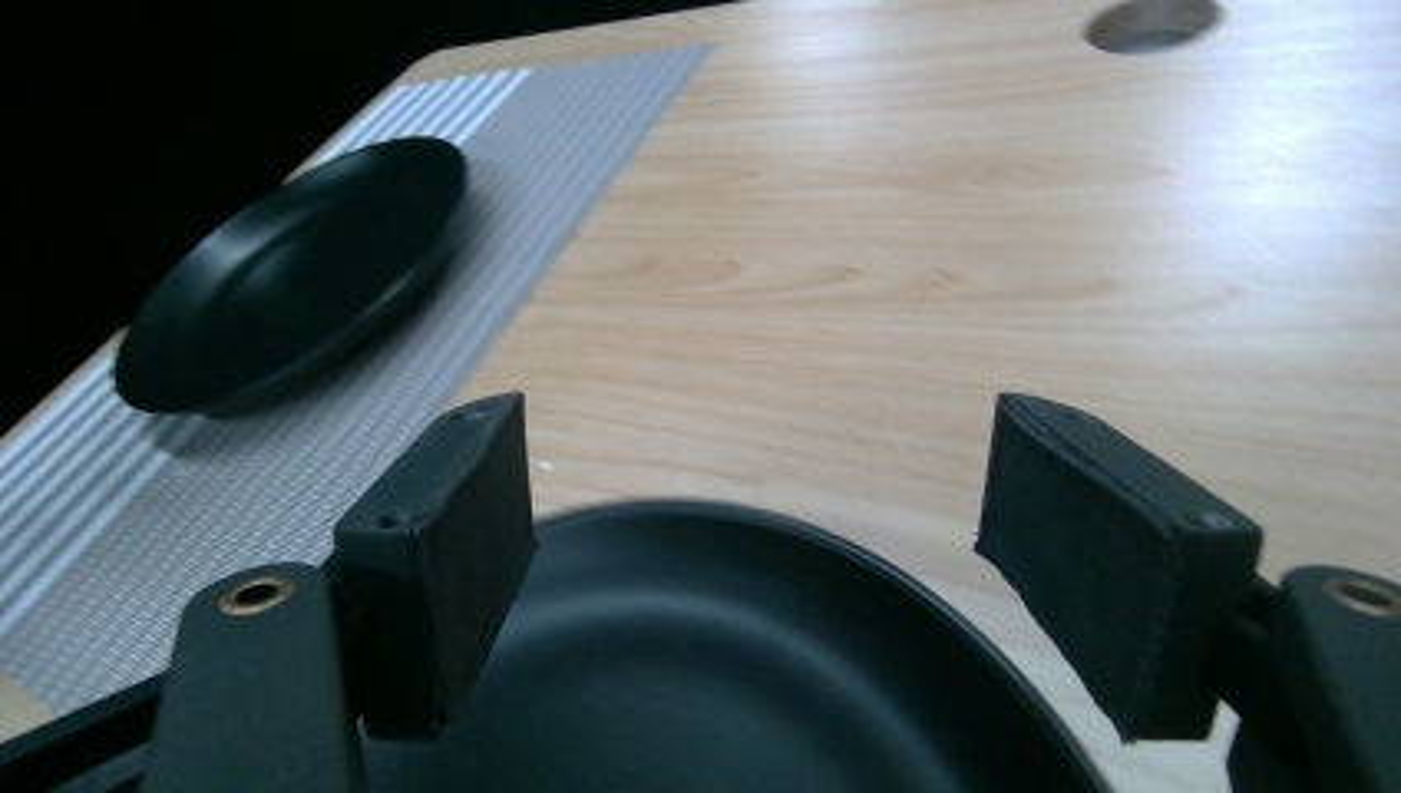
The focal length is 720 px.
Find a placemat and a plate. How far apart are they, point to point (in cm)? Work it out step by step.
Placemat: at (153, 503), depth ≈ 32.6 cm
Plate: at (299, 279), depth ≈ 41.7 cm
Offset in the image plane ≈ 11.9 cm
Depth offset = 41.7 - 32.6 = 9.1 cm
Total distance = √(offset in the image plane² + depth offset²) = √(11.9² + 9.1²) = 15.0 cm
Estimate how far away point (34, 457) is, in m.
0.39
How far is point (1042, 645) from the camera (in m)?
0.17
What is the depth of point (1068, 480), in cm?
8.0
